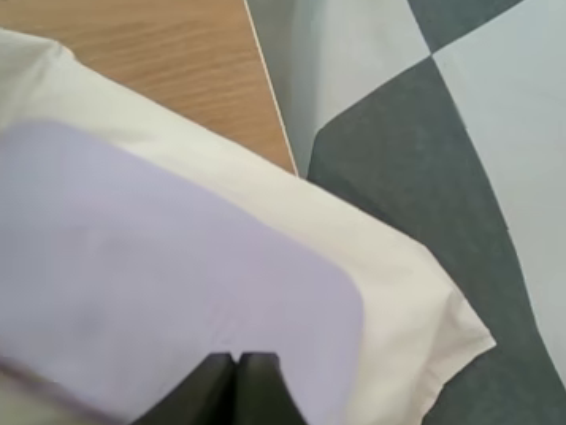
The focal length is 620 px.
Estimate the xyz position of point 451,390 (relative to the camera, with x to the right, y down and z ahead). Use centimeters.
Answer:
(6.6, 7.0, 23.7)

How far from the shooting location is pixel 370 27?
0.243 meters

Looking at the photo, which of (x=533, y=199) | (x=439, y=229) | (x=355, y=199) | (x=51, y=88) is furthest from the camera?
(x=355, y=199)

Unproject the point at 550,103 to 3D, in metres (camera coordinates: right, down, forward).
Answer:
(0.084, -0.034, 0.189)

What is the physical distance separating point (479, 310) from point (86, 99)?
0.151m

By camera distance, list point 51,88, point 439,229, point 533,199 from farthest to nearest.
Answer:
point 439,229 > point 533,199 > point 51,88

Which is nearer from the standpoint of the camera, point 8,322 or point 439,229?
point 8,322

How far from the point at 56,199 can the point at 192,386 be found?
7.1 centimetres

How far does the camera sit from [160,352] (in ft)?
0.476

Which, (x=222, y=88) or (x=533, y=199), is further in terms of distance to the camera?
(x=222, y=88)

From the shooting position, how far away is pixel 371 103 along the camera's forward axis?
246 millimetres

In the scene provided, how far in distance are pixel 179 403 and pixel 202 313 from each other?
0.195 ft

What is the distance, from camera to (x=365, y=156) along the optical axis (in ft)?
0.828

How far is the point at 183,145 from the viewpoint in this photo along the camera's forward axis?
17.2cm

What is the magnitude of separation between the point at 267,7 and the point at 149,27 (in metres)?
0.059

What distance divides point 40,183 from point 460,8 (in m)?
0.148

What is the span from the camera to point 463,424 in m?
0.235

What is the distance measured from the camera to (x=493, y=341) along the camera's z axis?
0.218 meters

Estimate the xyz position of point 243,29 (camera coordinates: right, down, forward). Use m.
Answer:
(-0.018, -0.084, 0.284)

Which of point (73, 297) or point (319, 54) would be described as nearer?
point (73, 297)

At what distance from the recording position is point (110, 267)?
0.485 ft

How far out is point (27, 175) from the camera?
0.150m

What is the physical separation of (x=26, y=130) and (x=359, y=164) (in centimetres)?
13.9
